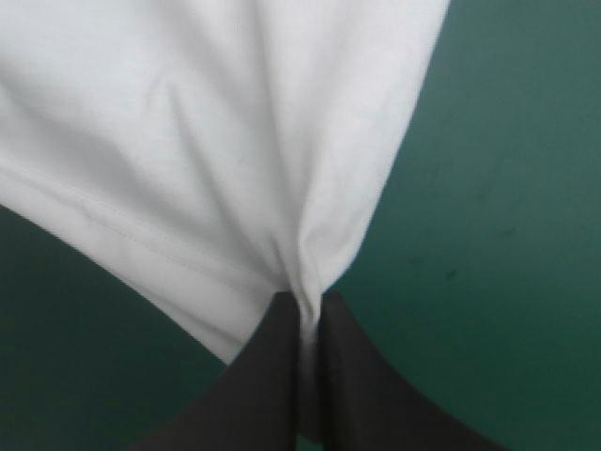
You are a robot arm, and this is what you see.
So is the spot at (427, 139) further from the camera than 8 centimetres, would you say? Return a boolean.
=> true
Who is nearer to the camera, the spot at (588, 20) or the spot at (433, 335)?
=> the spot at (588, 20)
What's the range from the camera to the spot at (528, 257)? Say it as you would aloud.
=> twenty-two centimetres
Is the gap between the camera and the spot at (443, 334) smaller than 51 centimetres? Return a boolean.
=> true
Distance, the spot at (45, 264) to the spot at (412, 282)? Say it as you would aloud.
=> eighteen centimetres
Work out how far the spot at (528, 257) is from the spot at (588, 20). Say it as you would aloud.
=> eleven centimetres
